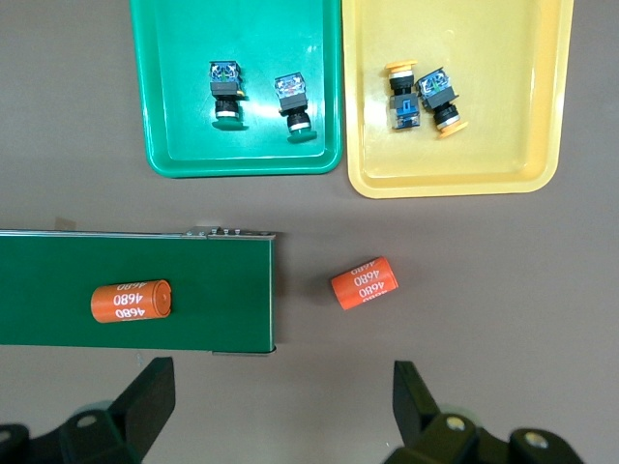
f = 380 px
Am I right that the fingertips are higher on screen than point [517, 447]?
Yes.
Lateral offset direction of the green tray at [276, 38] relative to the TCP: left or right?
Left, judging by the image.
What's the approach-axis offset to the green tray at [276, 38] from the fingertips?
About 0.341m along the axis.
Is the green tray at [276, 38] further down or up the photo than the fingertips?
In the photo, the green tray at [276, 38] appears further up.
